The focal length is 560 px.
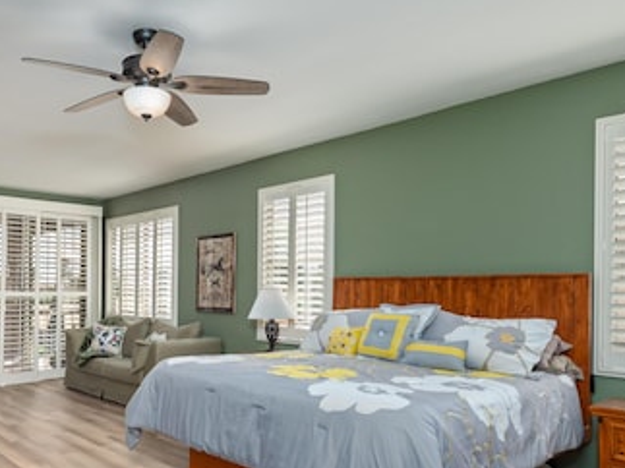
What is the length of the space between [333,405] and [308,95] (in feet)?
7.43

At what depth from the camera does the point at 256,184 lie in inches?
225

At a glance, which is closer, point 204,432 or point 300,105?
point 204,432

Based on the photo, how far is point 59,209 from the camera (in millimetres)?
7059

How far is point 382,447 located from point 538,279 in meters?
2.12

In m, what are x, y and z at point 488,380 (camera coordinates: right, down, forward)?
(0.91, 0.79, 3.19)

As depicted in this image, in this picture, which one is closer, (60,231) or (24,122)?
(24,122)

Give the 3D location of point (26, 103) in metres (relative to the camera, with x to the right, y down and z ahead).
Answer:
(-2.04, -0.94, 3.72)

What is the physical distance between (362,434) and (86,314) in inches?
240

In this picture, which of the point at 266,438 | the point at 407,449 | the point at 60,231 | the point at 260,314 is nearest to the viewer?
the point at 407,449

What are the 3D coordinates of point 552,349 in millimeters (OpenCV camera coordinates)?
(1399, 707, 3678)

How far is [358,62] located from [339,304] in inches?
85.1

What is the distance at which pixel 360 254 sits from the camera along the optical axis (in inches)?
193

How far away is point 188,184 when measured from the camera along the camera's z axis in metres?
6.49

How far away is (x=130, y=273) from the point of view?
23.6 ft

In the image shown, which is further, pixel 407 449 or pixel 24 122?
pixel 24 122

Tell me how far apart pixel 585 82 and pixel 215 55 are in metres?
2.31

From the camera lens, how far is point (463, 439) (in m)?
2.52

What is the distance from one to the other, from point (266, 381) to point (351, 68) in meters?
1.95

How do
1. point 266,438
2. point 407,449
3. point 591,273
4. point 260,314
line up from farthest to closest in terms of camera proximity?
point 260,314
point 591,273
point 266,438
point 407,449

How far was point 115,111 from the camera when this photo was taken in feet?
13.2

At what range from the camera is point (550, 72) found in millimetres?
3874

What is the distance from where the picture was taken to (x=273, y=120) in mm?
4498
